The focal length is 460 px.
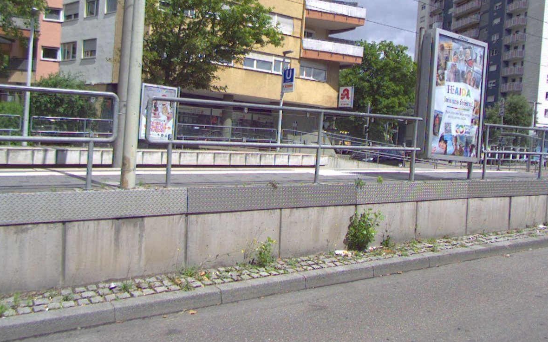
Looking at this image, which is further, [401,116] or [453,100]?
[453,100]

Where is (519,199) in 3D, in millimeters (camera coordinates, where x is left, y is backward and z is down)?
(-4273, -8402, 465)

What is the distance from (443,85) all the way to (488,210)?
7.33 ft

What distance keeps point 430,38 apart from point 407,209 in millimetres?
2432

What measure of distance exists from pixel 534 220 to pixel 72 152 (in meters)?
10.8

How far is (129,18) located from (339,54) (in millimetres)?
30719

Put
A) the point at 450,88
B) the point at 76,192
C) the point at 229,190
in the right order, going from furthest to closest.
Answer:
the point at 450,88, the point at 229,190, the point at 76,192

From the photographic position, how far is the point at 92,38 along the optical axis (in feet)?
98.1

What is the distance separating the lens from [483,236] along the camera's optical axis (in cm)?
712

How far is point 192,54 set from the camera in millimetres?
23078

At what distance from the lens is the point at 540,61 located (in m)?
79.1

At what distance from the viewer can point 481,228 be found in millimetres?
7675

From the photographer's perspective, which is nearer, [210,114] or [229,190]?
[229,190]

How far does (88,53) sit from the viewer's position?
98.6ft

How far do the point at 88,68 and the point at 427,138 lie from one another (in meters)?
28.1

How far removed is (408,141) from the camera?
6822 millimetres

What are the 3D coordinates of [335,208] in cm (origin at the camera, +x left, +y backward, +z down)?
(-77, -594, 46)

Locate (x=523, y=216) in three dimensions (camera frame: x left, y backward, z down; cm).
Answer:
(-439, -853, 77)

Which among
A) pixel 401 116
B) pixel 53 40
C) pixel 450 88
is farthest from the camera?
pixel 53 40

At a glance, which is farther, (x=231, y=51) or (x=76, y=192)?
(x=231, y=51)

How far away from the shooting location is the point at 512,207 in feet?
27.2

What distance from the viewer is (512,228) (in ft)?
26.3

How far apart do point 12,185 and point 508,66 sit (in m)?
91.5
